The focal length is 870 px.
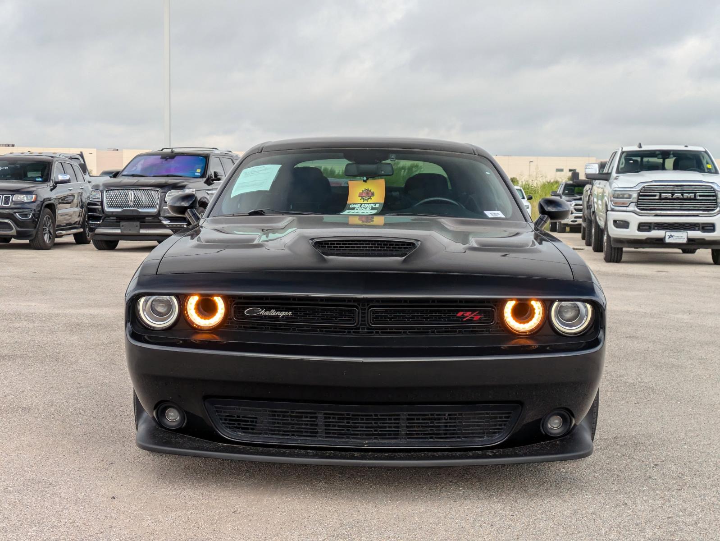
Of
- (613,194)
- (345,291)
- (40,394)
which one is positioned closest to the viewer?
(345,291)

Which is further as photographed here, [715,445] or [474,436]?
[715,445]

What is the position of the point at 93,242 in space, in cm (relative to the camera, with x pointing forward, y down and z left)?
(1695, -54, 519)

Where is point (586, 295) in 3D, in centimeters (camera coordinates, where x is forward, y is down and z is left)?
(334, 10, -87)

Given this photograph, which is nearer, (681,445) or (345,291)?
(345,291)

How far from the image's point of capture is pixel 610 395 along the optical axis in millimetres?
5266

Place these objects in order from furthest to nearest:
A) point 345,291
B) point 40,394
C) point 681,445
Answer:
point 40,394 > point 681,445 > point 345,291

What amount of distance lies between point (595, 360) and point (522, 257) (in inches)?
20.4

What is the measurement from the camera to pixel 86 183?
62.1 ft

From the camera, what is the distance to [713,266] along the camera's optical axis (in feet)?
50.5

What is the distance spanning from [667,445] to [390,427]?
172 centimetres

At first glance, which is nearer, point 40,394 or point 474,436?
point 474,436

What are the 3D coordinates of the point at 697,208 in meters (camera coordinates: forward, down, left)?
(14.88, -1.06, -5.76)

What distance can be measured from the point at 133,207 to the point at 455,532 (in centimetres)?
1391

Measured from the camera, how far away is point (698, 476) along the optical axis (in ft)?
12.5

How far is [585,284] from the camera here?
3.40 meters

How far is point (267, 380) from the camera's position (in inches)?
127

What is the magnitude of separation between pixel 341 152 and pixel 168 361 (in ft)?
7.22

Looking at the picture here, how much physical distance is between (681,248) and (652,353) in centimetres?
1013

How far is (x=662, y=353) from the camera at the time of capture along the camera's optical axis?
6.73 m

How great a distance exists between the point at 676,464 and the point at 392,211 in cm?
192

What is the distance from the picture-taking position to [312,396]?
3238 millimetres

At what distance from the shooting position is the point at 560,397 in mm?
3359
